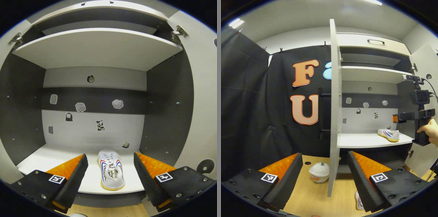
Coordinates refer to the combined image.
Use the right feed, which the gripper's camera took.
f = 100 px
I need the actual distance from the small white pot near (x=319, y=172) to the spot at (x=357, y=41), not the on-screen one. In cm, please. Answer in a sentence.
Measured point to point, the small white pot near (x=319, y=172) and the spot at (x=357, y=41) are 94.7 centimeters apart.
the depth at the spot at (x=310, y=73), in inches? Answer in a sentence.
Relative to the camera, the spot at (x=310, y=73) sits at a depth of 32.4 inches.
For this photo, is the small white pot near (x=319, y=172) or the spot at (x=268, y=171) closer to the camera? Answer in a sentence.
Measured from the camera, the closer of the small white pot near (x=319, y=172) and the spot at (x=268, y=171) is the spot at (x=268, y=171).
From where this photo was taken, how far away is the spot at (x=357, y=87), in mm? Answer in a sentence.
Relative to the camera, the spot at (x=357, y=87) sits at a depth of 677 millimeters.
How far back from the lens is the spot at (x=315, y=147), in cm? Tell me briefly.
The depth of the spot at (x=315, y=147) is 87.7 centimeters.
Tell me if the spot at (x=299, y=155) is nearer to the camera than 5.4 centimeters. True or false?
false
